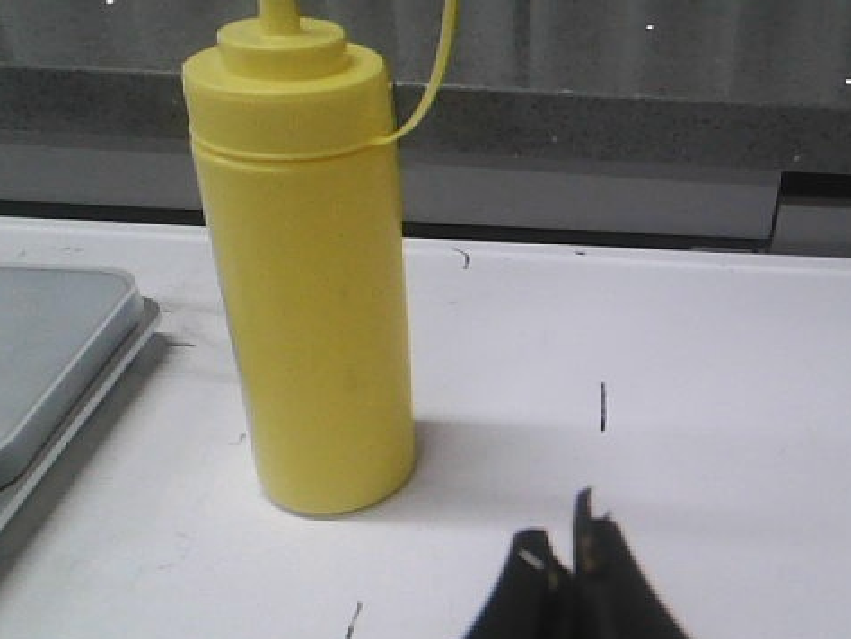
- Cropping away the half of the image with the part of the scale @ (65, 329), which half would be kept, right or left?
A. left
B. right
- B. right
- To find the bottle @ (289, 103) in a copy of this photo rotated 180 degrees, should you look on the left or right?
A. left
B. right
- B. right
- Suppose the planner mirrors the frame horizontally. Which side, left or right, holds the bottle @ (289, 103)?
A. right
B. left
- A. right
